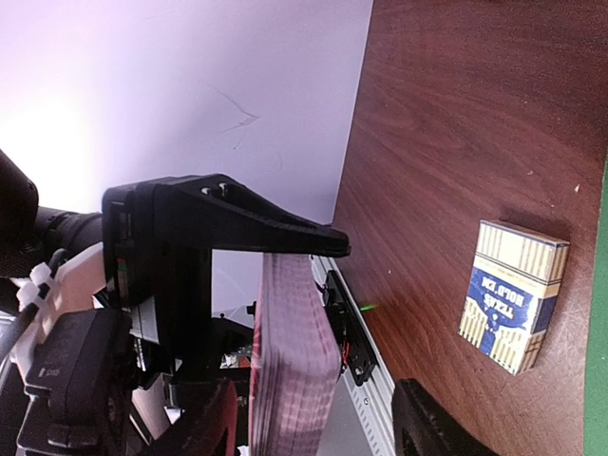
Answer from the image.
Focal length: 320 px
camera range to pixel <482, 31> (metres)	0.206
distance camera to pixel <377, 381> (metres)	0.385
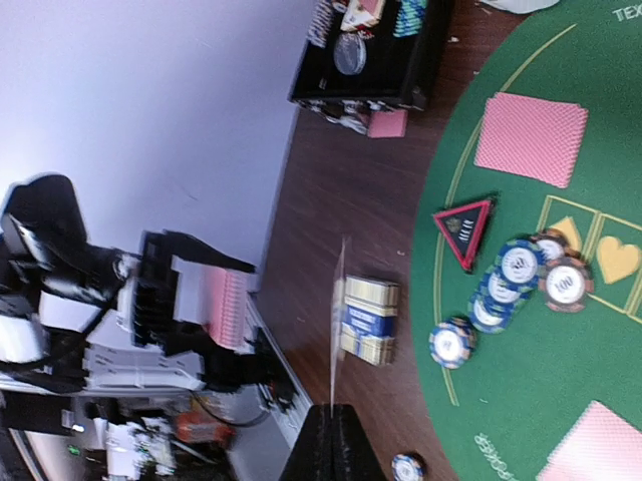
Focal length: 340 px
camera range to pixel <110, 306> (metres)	0.259
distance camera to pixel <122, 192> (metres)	0.580
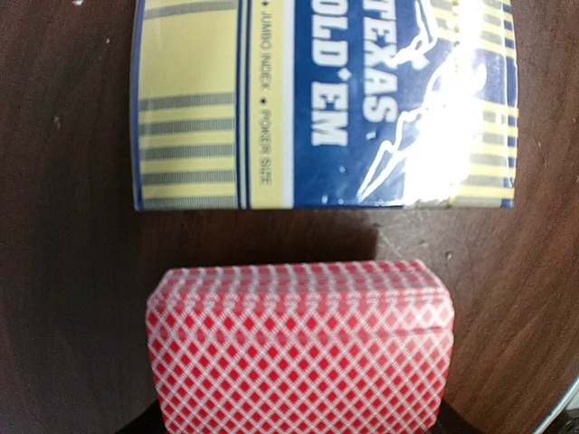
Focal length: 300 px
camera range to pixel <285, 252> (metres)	0.085
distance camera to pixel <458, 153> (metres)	0.061
